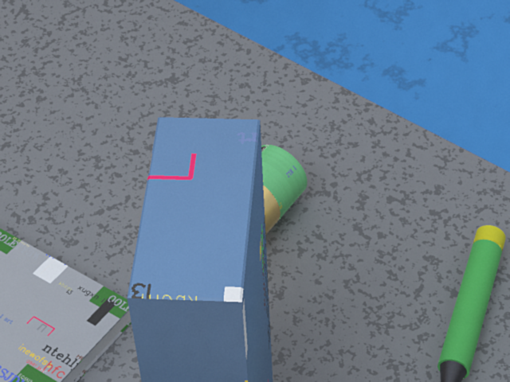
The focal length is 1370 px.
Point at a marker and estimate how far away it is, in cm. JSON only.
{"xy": [471, 304], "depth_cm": 65.6}
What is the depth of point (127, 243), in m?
0.710
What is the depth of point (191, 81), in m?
0.792
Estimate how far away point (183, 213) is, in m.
0.484
